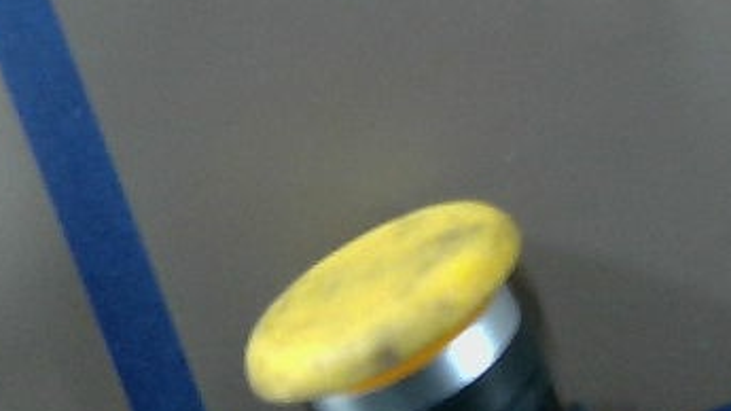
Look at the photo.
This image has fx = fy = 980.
Tip to tip, the yellow-capped button measures about 0.041 meters.
The yellow-capped button sits 0.124 meters from the camera.
